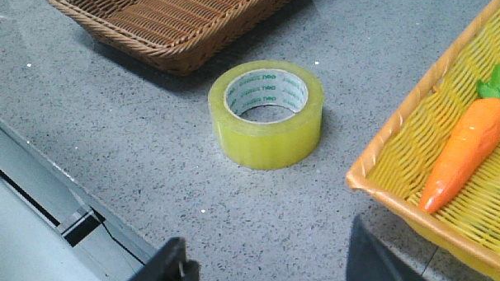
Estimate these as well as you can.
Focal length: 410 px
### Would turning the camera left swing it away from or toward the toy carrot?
Away from.

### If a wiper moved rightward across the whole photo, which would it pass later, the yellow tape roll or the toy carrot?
The toy carrot.

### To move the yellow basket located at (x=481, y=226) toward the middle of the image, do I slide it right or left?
Left.

